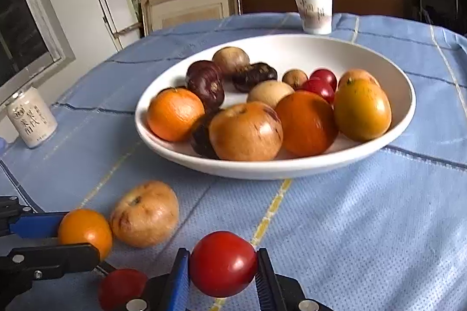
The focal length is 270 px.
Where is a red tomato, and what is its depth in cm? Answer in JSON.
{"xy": [223, 264], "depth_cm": 10.6}
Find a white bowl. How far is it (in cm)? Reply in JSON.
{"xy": [402, 110], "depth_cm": 16.3}
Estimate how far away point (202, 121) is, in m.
0.197
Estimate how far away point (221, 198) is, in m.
0.186
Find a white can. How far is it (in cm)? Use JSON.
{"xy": [31, 117], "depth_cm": 31.3}
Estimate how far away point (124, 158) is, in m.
0.251
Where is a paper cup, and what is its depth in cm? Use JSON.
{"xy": [314, 10], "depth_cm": 35.7}
